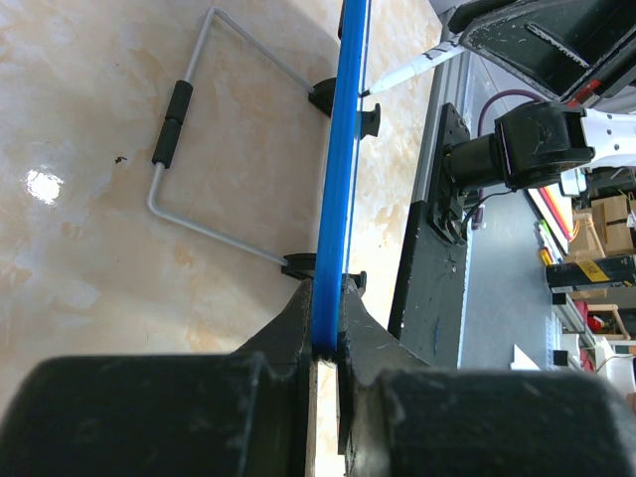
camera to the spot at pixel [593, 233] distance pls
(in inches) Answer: approx. 112.3 in
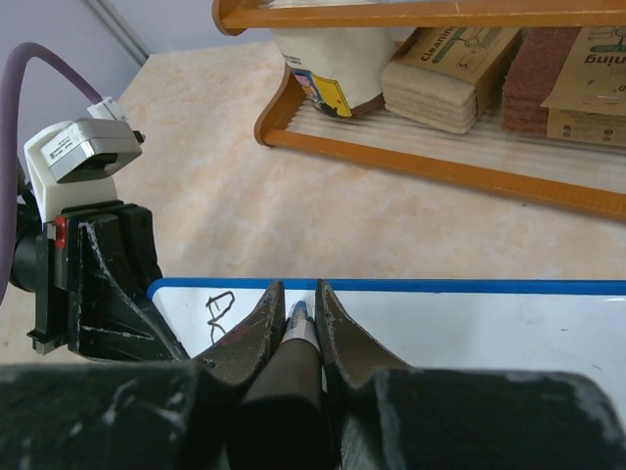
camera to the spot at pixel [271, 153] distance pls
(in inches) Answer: approx. 19.9 in
